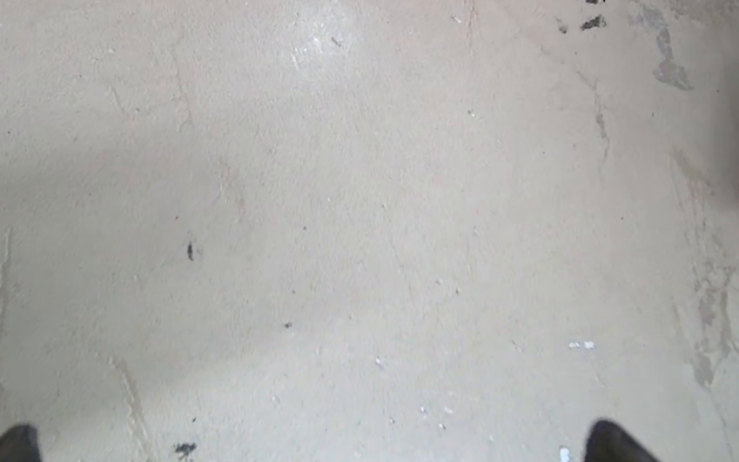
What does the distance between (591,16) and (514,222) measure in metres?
0.149

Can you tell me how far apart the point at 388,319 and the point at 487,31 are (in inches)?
6.33

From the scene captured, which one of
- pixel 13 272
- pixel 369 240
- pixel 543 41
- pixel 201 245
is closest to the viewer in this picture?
pixel 13 272

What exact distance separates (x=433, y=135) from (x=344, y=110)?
0.049 meters

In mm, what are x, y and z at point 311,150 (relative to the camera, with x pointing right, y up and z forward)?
(-27, 35, 260)

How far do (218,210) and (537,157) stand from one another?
6.81 inches

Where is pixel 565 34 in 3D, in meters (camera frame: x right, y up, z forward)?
(0.116, 0.112, 0.347)

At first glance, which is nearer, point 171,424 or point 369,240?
point 171,424

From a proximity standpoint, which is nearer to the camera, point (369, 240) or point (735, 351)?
point (369, 240)

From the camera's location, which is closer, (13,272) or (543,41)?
(13,272)

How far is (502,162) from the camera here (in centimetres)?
30.7

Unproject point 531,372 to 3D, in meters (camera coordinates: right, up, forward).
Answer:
(0.072, -0.057, 0.289)

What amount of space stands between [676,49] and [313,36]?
259 mm

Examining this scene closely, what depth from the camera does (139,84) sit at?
0.755 feet

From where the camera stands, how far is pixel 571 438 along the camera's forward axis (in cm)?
29.2

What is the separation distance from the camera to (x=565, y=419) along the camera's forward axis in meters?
0.292

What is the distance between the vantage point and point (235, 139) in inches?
9.64

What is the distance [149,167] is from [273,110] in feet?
0.196

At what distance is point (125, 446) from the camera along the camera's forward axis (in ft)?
0.687

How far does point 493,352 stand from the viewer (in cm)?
28.2

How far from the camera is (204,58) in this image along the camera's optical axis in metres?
0.245

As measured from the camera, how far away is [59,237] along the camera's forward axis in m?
0.209

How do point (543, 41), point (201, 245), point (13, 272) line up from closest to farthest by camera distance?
point (13, 272) → point (201, 245) → point (543, 41)
